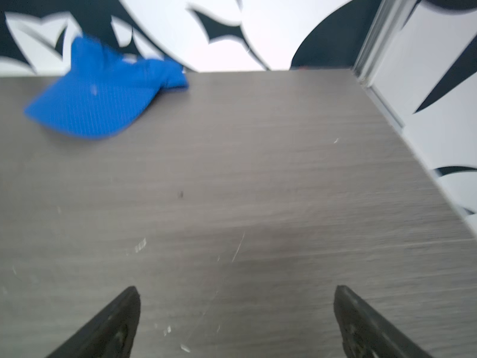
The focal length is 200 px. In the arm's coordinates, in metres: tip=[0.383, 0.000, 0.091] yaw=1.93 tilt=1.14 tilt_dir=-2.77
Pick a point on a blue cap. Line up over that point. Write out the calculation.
Blue cap: at (97, 100)
Going straight down, the gripper lands at: (239, 318)
Gap right in the image ≈ -0.189 m
Gap up in the image ≈ 0.229 m
Image right, in the arm's axes = (cos(yaw), sin(yaw)) = (cos(1.93), sin(1.93)) = (-0.352, 0.936)
Image up, in the arm's axes = (-sin(yaw), cos(yaw)) = (-0.936, -0.352)
Move = gap right × image right + gap up × image up = -0.189 × (-0.352, 0.936) + 0.229 × (-0.936, -0.352) = (-0.148, -0.258) m
New position = tip + move = (0.383, 0.000) + (-0.148, -0.258) = (0.235, -0.258) m
Distance to move = √((-0.148)² + (-0.258)²) = 0.297 m
Lined up before the move (within 0.02 m)? 0.297 ≥ 0.02, so no
